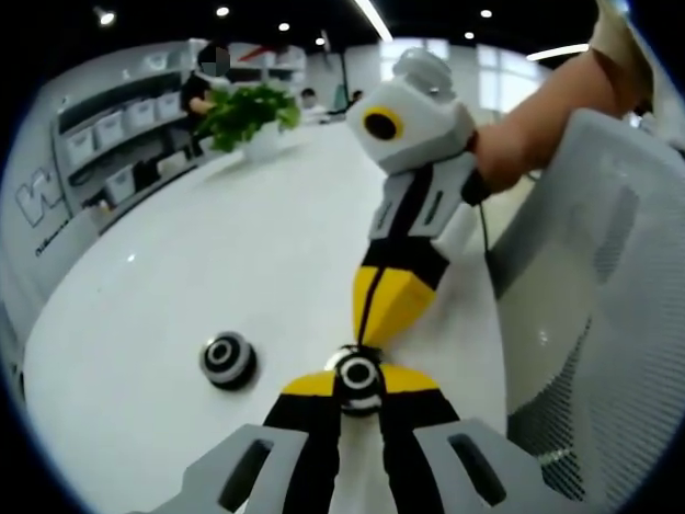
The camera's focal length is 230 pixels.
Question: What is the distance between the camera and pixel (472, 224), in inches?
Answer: 4.5 in

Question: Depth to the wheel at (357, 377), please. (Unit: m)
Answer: 0.120 m

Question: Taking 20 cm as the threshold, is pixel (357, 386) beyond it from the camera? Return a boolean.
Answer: false

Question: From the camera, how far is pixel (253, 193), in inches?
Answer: 17.3 in

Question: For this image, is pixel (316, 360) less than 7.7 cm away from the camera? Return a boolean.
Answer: false

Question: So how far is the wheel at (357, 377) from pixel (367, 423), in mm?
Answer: 30 mm

